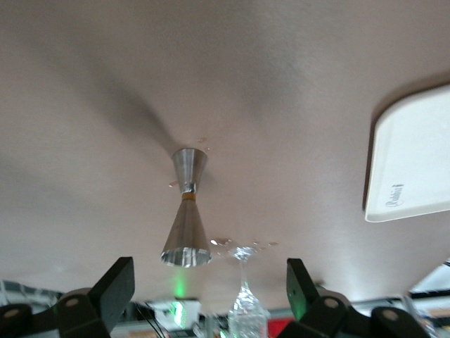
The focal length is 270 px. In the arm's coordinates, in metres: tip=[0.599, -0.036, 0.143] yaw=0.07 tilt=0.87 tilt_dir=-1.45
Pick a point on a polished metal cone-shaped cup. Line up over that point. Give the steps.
Polished metal cone-shaped cup: pixel (186, 249)
Where the gripper would land: (203, 108)
Gap right in the image ≈ -0.023 m
Gap up in the image ≈ -0.061 m
Image right, in the arm's axes = (cos(yaw), sin(yaw)) = (cos(0.07), sin(0.07)) = (0.998, 0.070)
Image up, in the arm's axes = (-sin(yaw), cos(yaw)) = (-0.070, 0.998)
Move = gap right × image right + gap up × image up = -0.023 × (0.998, 0.070) + (-0.061) × (-0.070, 0.998) = (-0.019, -0.062) m
Goal = tip + move = (0.599, -0.036) + (-0.019, -0.062) = (0.580, -0.098) m
Distance to move = √((-0.019)² + (-0.062)²) = 0.065 m
Lined up to begin with (within 0.02 m)? 0.065 ≥ 0.02, so no
